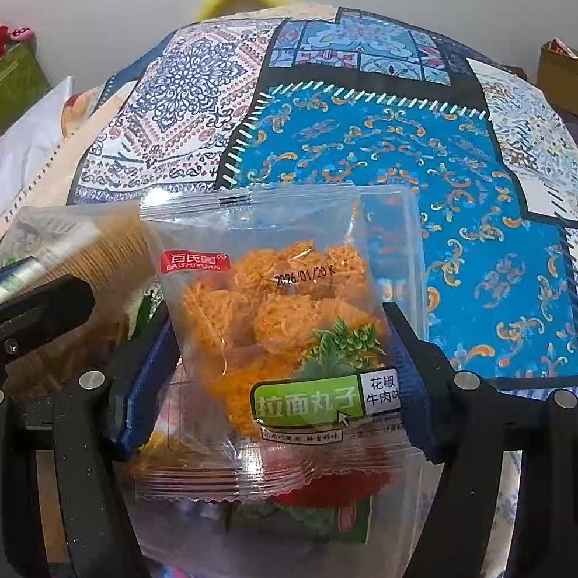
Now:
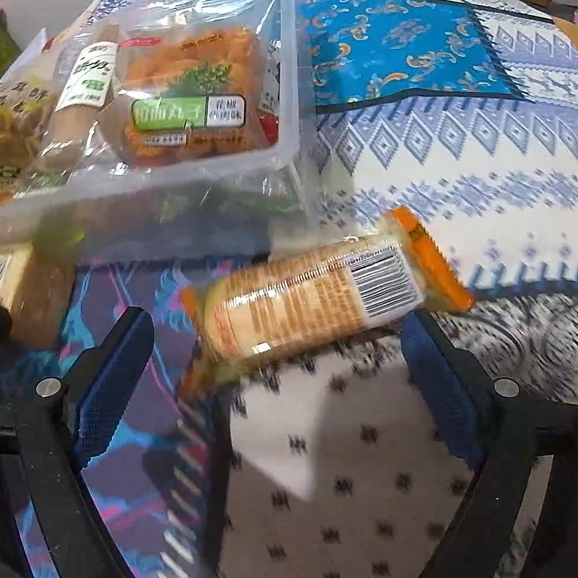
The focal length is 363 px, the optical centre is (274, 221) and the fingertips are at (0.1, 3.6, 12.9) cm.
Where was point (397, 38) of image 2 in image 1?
[491, 290]
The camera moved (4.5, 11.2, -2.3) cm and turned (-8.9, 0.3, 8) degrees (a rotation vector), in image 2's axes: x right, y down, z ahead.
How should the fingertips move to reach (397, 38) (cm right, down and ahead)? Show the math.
In image 1: (491, 290)
Lens distortion: too large to triangulate
Depth by eye ≈ 20.5 cm
Right of the camera ≈ 8.0 cm
Down from the camera ≈ -12.0 cm
From the fingertips = (right, down, depth) - fingertips = (8.0, -12.0, 20.5) - (0.1, 3.6, 12.9) = (7.9, -15.6, 7.6) cm
If I closed now, would that point be between the fingertips? no
